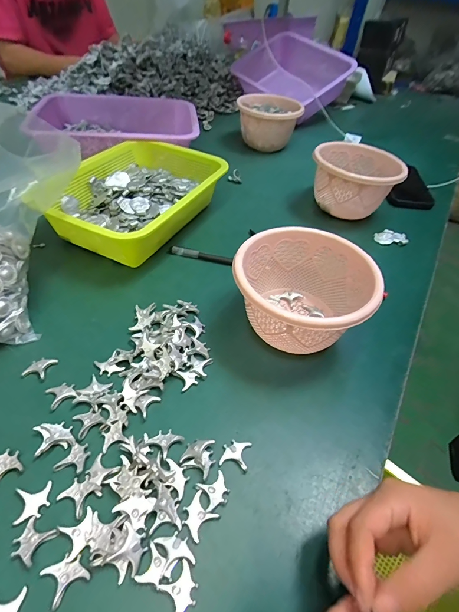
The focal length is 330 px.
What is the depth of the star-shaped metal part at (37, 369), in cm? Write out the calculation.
Opposite edges: (21, 376), (58, 360)
Real size ≈ 4.0 cm
Apparent size = √((58 − 21)² + (376 − 360)²) = 40 px
Depth = focal length × real size ÷ apparent size = 330 × 4.0 ÷ 40 = 33.0 cm
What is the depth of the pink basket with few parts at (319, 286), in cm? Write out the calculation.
Opposite edges: (235, 282), (384, 282)
Real size ≈ 16.3 cm
Apparent size = 384 − 235 = 149 px
Depth = focal length × real size ÷ apparent size = 330 × 16.3 ÷ 149 = 36.1 cm
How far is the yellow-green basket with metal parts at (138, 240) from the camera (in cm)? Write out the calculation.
Opposite edges: (45, 216), (227, 164)
Real size ≈ 29.3 cm
Apparent size = √((227 − 45)² + (216 − 164)²) = 189 px
Depth = focal length × real size ÷ apparent size = 330 × 29.3 ÷ 189 = 51.2 cm
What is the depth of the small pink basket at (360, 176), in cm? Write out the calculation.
Opposite edges: (314, 175), (407, 175)
Real size ≈ 16.1 cm
Apparent size = 407 − 314 = 93 px
Depth = focal length × real size ÷ apparent size = 330 × 16.1 ÷ 93 = 57.1 cm
